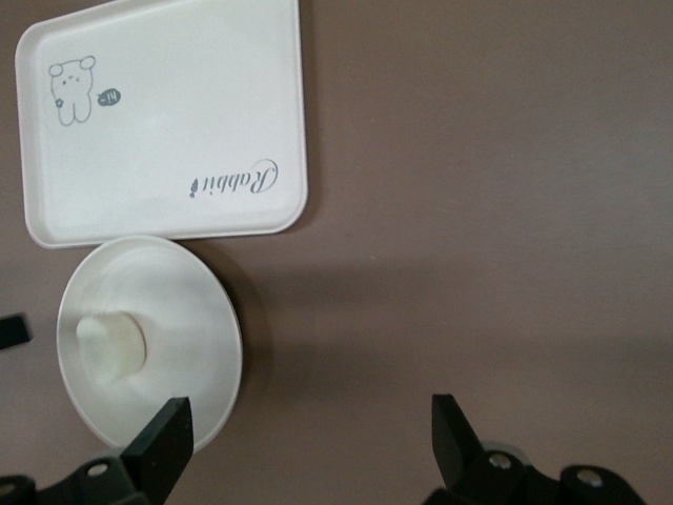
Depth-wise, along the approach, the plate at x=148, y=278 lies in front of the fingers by 0.217 meters.
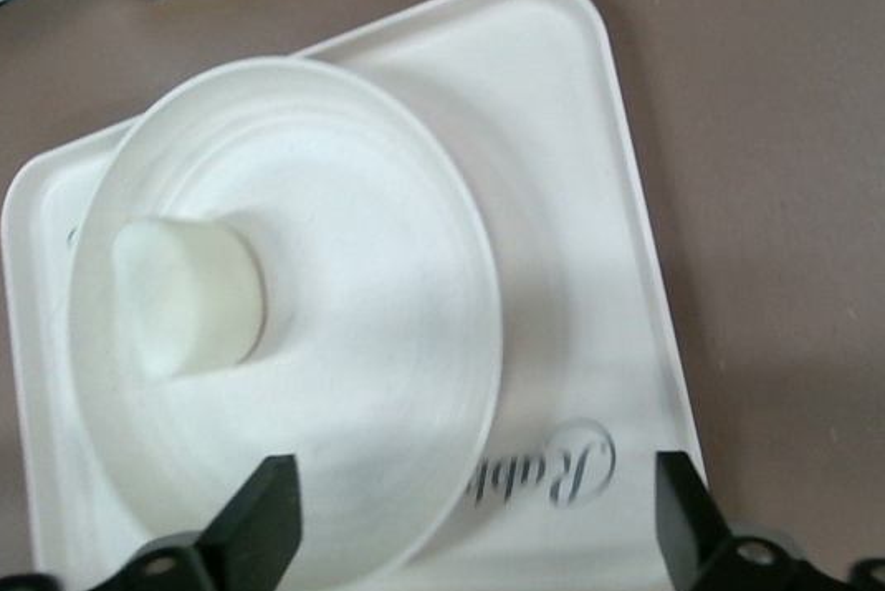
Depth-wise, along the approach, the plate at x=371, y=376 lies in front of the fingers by 0.088 meters.
